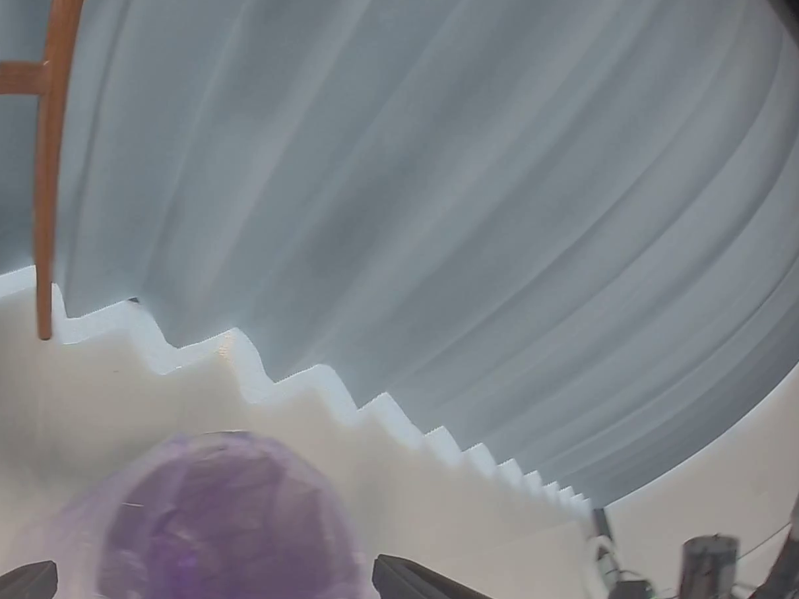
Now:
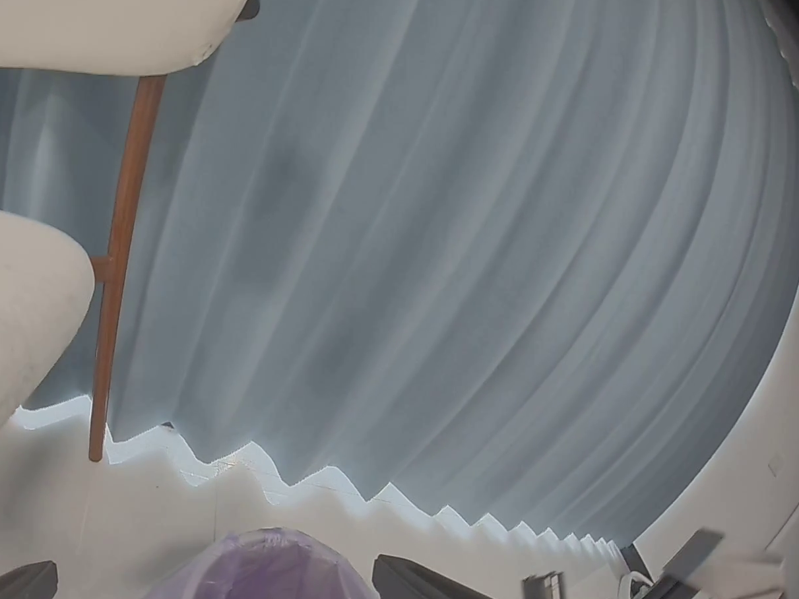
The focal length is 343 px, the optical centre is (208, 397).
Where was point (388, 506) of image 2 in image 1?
[378, 418]
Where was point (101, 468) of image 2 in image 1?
[52, 347]
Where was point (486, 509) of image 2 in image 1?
[481, 438]
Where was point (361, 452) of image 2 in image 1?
[358, 353]
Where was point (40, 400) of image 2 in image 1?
out of view
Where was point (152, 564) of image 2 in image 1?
[100, 462]
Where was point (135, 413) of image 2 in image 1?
[93, 281]
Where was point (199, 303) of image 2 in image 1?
[174, 141]
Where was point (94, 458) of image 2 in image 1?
[44, 336]
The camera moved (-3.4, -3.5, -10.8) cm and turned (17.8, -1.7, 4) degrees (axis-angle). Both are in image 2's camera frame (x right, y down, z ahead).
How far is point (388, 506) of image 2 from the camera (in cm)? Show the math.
In image 1: (378, 418)
Lens distortion: too large to triangulate
Depth ≈ 81.3 cm
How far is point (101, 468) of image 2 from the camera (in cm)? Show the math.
In image 1: (52, 347)
Lens distortion: too large to triangulate
Depth ≈ 64.3 cm
